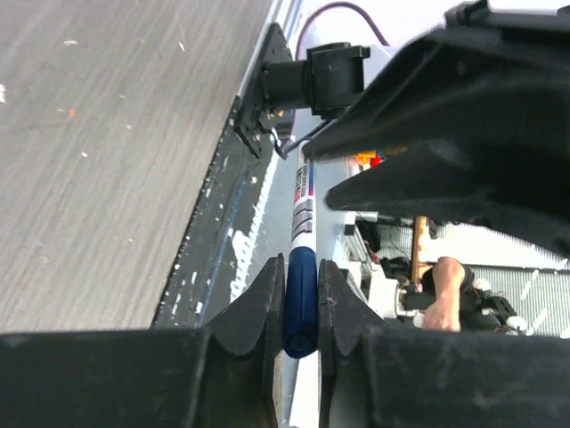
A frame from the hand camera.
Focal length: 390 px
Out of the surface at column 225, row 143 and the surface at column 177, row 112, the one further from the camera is the surface at column 225, row 143.
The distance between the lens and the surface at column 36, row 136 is 253 millimeters.
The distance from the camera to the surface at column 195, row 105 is 400 millimeters.
